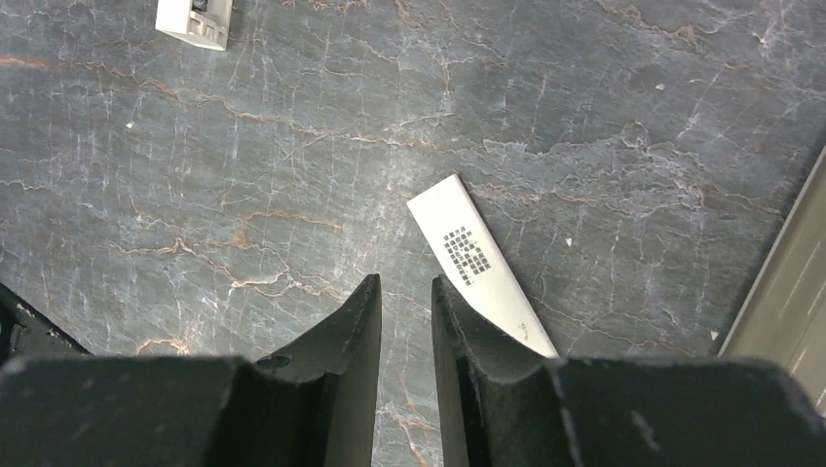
distance from fingertips to the narrow white bar at column 445, row 214:
6.4 cm
